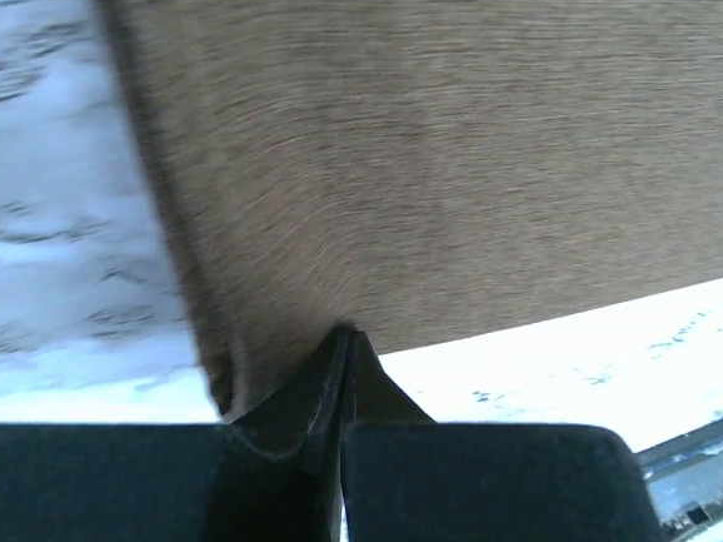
Operator: Do you think pixel [290, 321] or pixel [300, 204] is closer to the camera? Tell me briefly.
Robot: Depth-wise, of pixel [290, 321] and pixel [300, 204], the nearer is pixel [300, 204].
Operator: depth of pixel [362, 189]
Tell me briefly.
Robot: The camera sees pixel [362, 189] at a depth of 11.6 cm.
Operator: Checking: how far is pixel [532, 85] from my camera right now? Tell me briefly.
Robot: The depth of pixel [532, 85] is 10.9 cm.
